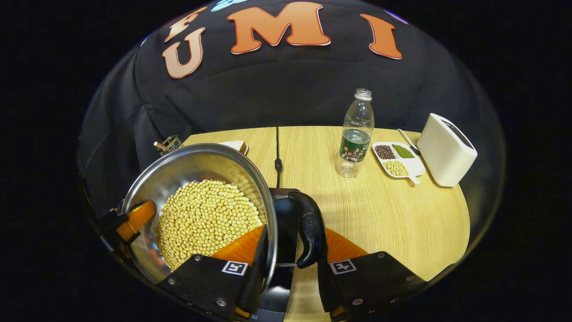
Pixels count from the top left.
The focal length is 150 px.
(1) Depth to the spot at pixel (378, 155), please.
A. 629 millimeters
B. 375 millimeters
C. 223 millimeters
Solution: B
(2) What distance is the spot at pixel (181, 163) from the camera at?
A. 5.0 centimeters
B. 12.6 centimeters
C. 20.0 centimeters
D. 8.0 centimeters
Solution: C
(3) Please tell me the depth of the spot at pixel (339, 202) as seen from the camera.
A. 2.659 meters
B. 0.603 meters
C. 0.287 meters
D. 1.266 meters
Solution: C
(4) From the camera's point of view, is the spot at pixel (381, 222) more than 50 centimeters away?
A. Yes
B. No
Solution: B
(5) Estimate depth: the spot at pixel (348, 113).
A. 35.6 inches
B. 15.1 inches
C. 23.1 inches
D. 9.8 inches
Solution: D
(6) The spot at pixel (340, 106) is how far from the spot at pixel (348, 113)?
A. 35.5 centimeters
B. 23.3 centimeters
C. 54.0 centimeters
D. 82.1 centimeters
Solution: A
